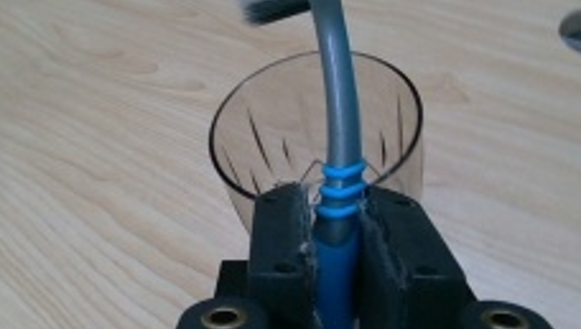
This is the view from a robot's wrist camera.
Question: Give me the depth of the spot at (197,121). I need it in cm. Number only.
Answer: 36.8

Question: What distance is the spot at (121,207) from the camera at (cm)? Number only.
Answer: 33.1

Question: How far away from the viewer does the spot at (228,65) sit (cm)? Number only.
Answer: 40.1

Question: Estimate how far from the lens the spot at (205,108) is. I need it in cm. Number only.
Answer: 37.6

